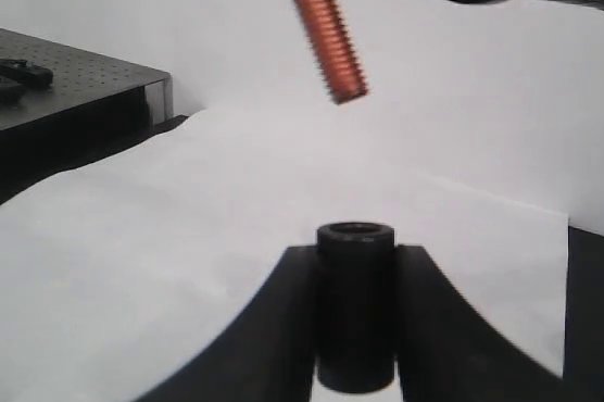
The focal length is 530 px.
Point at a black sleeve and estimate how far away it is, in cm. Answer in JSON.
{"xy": [356, 323], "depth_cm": 10.8}
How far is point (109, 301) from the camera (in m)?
0.468
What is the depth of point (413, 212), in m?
0.665
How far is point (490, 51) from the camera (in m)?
0.673
